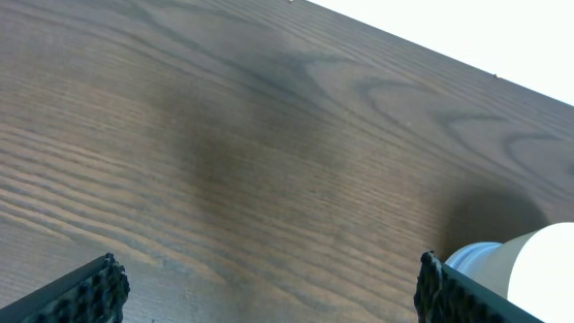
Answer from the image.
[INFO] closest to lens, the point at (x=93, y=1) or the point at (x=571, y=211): The point at (x=93, y=1)
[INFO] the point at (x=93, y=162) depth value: 30 cm
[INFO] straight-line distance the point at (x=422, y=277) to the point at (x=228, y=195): 24 cm
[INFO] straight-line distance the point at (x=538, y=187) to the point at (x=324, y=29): 33 cm
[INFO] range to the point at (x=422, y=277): 10 cm
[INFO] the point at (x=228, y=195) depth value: 32 cm
